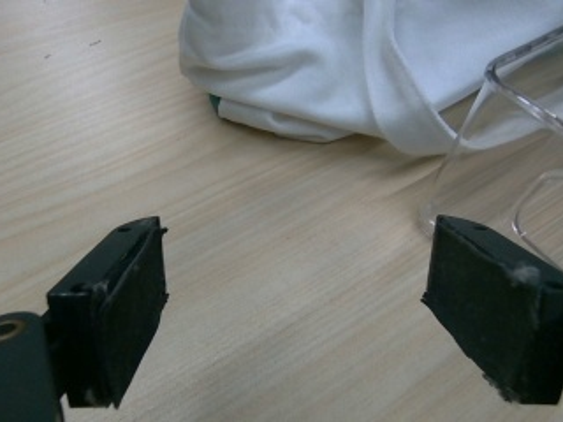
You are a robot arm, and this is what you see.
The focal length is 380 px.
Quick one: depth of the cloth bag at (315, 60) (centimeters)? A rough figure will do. Depth: 19cm.
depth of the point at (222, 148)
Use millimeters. 209mm or so.
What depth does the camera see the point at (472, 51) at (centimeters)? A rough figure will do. About 19cm from the camera.
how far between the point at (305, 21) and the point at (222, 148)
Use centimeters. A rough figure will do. My estimate is 8cm.
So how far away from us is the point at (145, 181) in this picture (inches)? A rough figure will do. The camera is 8in from the point at (145, 181).
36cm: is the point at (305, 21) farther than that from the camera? no
